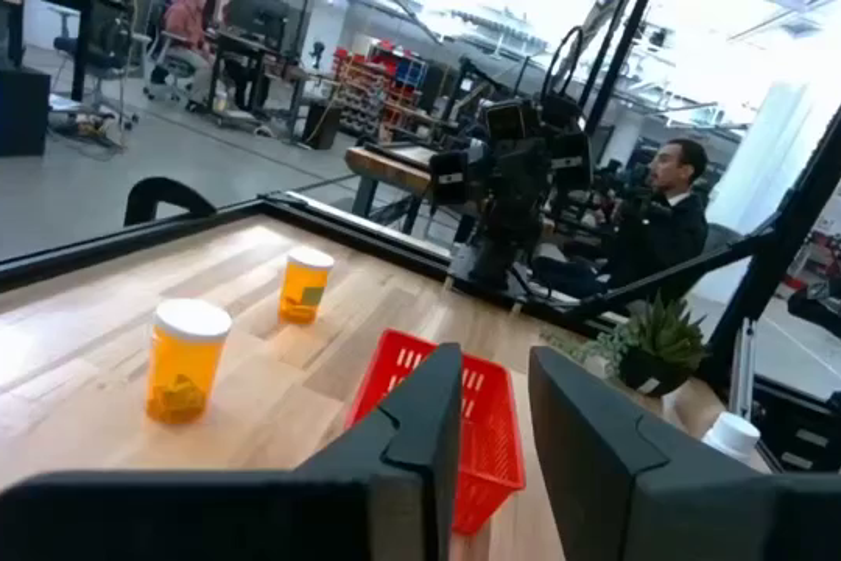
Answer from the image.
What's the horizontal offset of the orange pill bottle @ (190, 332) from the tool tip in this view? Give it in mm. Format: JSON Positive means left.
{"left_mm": 172}

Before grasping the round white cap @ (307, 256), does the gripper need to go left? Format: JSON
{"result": true}

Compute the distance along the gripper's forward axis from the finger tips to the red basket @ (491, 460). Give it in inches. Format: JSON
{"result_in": 8.0}

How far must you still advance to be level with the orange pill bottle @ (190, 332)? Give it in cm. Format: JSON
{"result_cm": 18.1}

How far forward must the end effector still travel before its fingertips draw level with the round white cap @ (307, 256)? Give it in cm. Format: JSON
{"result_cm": 37.7}

